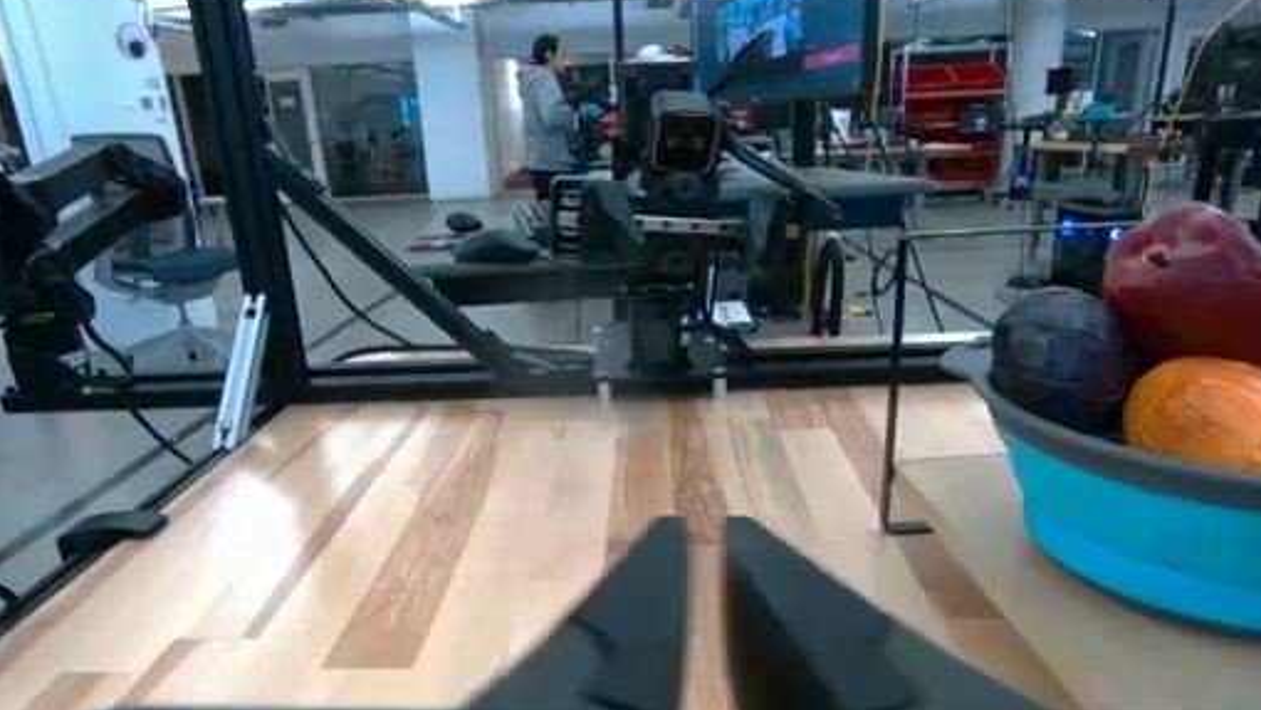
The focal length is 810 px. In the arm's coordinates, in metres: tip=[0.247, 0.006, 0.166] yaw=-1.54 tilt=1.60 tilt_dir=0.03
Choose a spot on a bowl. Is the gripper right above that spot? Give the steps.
Bowl: at (1197, 545)
Going straight down, the gripper lands: below the picture
Error right in the picture ≈ 0.192 m
Error up in the picture ≈ 0.160 m
Picture right, in the arm's axes = (cos(yaw), sin(yaw)) = (cos(-1.54), sin(-1.54)) = (0.031, -1.000)
Picture up, in the arm's axes = (-sin(yaw), cos(yaw)) = (1.000, 0.031)
Move = error right × picture right + error up × picture up = 0.192 × (0.031, -1.000) + 0.160 × (1.000, 0.031) = (0.166, -0.187) m
New position = tip + move = (0.247, 0.006) + (0.166, -0.187) = (0.413, -0.181) m
Distance to move = √(0.166² + (-0.187)²) = 0.250 m
Lined up (within 0.02 m)? 0.250 ≥ 0.02, so no
